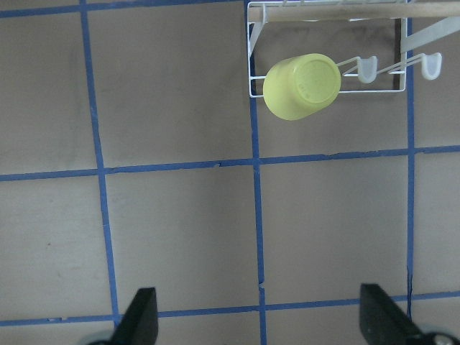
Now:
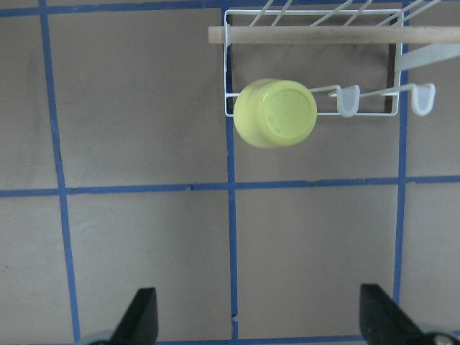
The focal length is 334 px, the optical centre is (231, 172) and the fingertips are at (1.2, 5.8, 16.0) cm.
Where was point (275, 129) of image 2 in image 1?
[305, 95]
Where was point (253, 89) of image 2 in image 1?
[282, 65]
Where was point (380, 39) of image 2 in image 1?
[393, 14]
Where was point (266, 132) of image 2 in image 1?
[297, 98]
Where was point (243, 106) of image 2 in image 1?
[273, 79]
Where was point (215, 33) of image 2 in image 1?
[254, 12]
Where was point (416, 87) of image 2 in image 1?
[425, 55]
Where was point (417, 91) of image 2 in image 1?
[426, 58]
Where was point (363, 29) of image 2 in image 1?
[379, 6]
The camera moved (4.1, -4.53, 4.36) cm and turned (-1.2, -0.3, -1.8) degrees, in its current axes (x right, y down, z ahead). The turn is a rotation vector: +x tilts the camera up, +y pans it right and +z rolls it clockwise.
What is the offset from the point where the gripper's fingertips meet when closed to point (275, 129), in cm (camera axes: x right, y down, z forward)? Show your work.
In image 1: (305, 95)
Lens distortion: small
Corrected for the turn = (305, 95) rotated by (1.2, 0.3, 1.8) degrees = (310, 90)
Shift in y = 90 − 129 = -39 px
Pixels from centre = 90 − 172 = -82 px
Depth = (focal length × move down − pixels from centre × move ahead) / shift = (334 × (-4.53) − (-82) × 4.36) / (-39) = (-1513.02 − (-357.52)) / (-39) = -1155.5 / (-39) = 29.6 cm
Right of the camera = (x − centre x) × depth / focal length = (275 − 231) × 29.6 / 334 = 3.9 cm
Down from the camera = (y − centre y) × depth / focal length = (129 − 172) × 29.6 / 334 = -3.8 cm
Offset = (right, down, depth) − fingertips = (3.9, -3.8, 29.6) − (1.2, 5.8, 16.0) = (2.7, -9.6, 13.6) cm
Would closing now pinch that exact spot? no
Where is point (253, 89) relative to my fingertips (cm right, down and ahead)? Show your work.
In image 1: (282, 65)
Lens distortion: small
Corrected for the turn = (282, 65) rotated by (1.2, 0.3, 1.8) degrees = (288, 59)
Shift in x = 288 − 253 = 35 px
Pixels from centre = 288 − 231 = 57 px
Depth = (focal length × move right − pixels from centre × move ahead) / shift = (334 × 4.1 − 57 × 4.36) / 35 = (1369.4 − 248.52) / 35 = 1120.88 / 35 = 32.0 cm
Right of the camera = (x − centre x) × depth / focal length = (253 − 231) × 32.0 / 334 = 2.1 cm
Down from the camera = (y − centre y) × depth / focal length = (89 − 172) × 32.0 / 334 = -8.0 cm
Offset = (right, down, depth) − fingertips = (2.1, -8.0, 32.0) − (1.2, 5.8, 16.0) = (0.9, -13.8, 16.0) cm
Would closing now pinch that exact spot? no
